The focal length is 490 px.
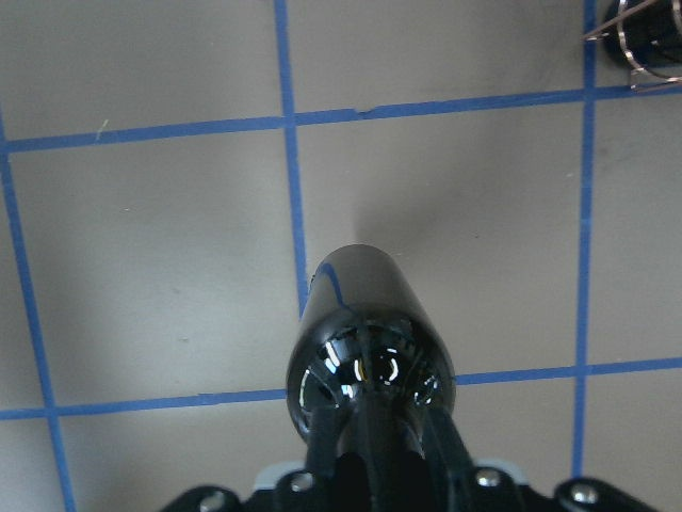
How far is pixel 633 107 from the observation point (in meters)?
0.401

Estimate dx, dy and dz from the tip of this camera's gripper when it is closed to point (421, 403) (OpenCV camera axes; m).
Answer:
(0.016, -0.005, 0.019)

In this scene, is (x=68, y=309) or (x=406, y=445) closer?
(x=406, y=445)

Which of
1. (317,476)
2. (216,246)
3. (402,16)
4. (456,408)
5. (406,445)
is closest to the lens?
(317,476)

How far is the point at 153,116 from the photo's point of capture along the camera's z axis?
1.318 ft

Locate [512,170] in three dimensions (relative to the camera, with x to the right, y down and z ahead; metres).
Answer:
(0.138, -0.069, 0.411)

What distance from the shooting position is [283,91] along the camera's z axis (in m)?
0.398

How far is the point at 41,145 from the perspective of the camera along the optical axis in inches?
15.98

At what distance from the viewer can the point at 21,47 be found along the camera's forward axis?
0.391 metres

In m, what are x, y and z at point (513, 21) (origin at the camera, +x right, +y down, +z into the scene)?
(0.131, -0.182, 0.389)

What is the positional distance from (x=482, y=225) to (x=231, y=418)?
0.285 meters

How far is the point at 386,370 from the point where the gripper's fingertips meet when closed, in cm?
2.8

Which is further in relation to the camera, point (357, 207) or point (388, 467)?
point (357, 207)

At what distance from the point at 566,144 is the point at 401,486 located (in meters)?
0.362

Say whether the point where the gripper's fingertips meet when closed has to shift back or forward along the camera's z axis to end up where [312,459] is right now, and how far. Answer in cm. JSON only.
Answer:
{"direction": "back", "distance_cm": 3.4}

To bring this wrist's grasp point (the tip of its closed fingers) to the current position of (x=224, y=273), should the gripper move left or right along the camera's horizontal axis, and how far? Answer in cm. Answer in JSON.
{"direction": "left", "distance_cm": 11.7}

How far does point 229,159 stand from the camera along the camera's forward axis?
1.340ft

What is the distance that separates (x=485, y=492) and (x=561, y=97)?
1.218ft

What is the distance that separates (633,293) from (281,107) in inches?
13.50

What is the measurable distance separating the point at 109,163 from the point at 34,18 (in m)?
0.124

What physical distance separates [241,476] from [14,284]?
0.878ft

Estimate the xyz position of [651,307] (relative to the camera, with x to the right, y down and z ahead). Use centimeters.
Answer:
(26.9, 4.9, 43.4)

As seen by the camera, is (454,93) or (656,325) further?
(656,325)

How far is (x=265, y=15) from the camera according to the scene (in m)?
0.387

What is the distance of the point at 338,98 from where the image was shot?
399 millimetres

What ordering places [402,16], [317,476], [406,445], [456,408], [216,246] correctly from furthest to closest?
[456,408] → [216,246] → [402,16] → [406,445] → [317,476]

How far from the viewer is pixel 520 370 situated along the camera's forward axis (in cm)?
44.5
